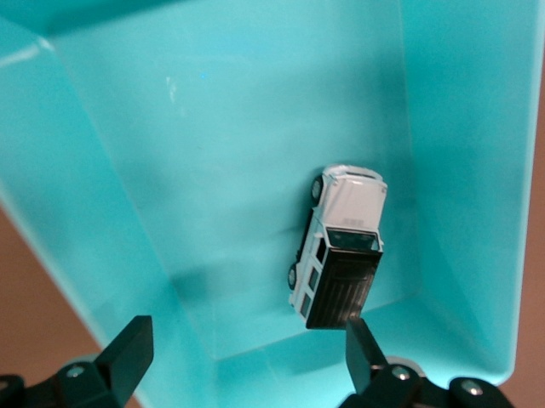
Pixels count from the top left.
Of the two, the jeep at (341, 246) and the bin wall at (94, 191), the one nearest the camera is the bin wall.
Of the two, the spot at pixel (69, 333) and the spot at pixel (355, 321), the one nearest the camera is the spot at pixel (355, 321).
Of the two, the spot at pixel (8, 161) and the spot at pixel (247, 158), the one nearest the camera is the spot at pixel (8, 161).
